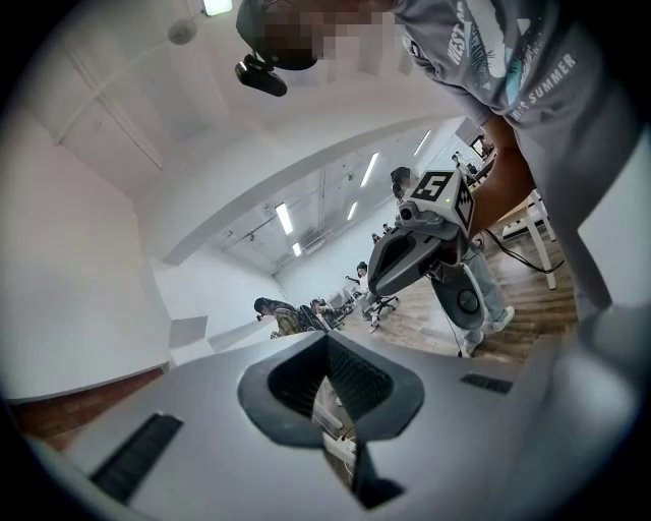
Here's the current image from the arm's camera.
I want to know how far the surface at (261, 336) is from the camera. [feet]

7.4 ft

What distance is the surface at (328, 287) from the camera at, in feet?

15.0 ft

Estimate depth: the surface at (344, 183). [feet]

11.3 ft

Quick one: depth of the surface at (342, 176), in feet?

10.4 ft

The surface at (316, 195) — depth, in feet?

10.7 ft

What distance is the surface at (281, 123) from the camera at, in feet?

4.0 ft

How far are the surface at (344, 183) and the surface at (316, 195) from each other, in feet?

2.5 ft

